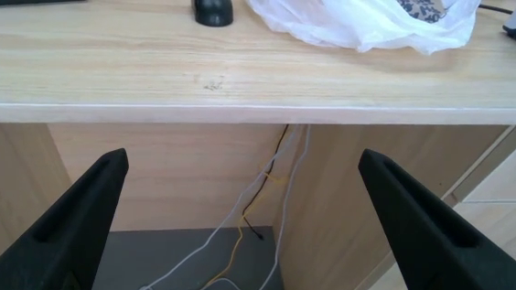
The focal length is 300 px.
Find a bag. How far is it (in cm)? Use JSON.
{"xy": [361, 24], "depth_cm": 31.2}
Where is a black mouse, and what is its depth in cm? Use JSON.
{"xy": [220, 16], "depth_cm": 37.7}
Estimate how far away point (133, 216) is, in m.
1.153
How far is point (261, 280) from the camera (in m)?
1.117
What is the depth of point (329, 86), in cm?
29.9
